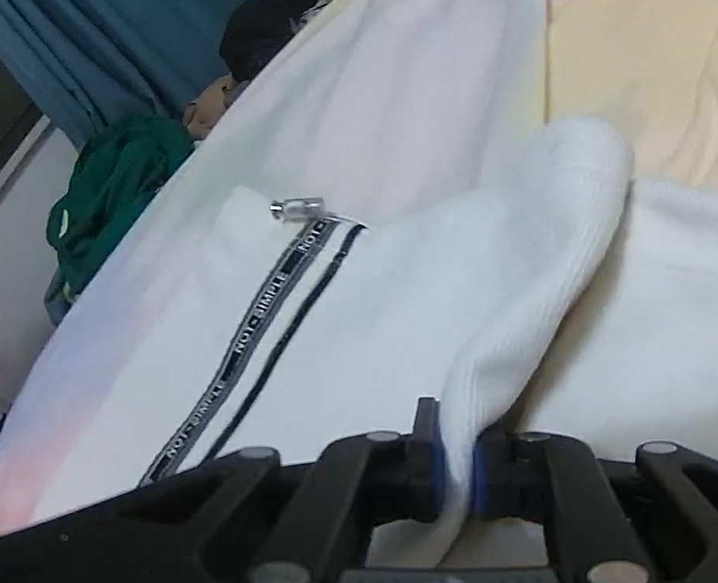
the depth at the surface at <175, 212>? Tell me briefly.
About 40.2 cm.
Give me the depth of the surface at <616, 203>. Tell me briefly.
The depth is 13.7 cm.
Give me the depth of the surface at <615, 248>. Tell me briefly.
Its depth is about 13.8 cm.
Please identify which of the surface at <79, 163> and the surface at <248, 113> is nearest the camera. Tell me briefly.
It's the surface at <248, 113>.
